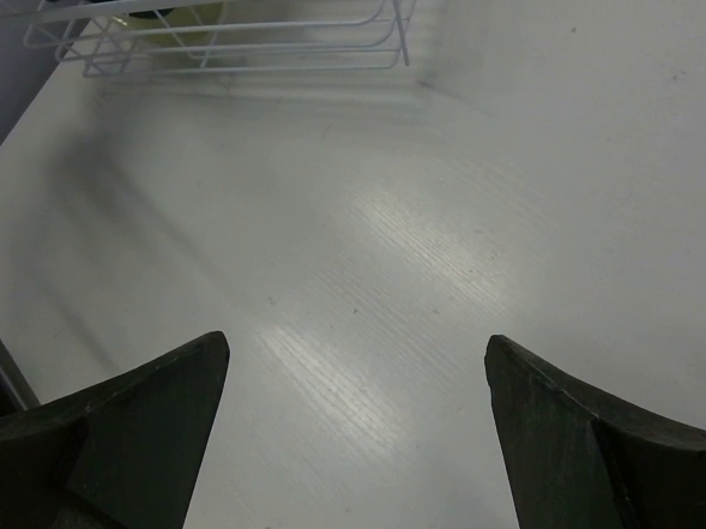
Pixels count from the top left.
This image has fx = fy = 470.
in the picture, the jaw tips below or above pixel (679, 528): above
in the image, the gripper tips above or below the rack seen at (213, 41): below
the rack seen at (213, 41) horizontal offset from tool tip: left by 0.156 m
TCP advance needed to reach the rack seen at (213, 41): 0.403 m
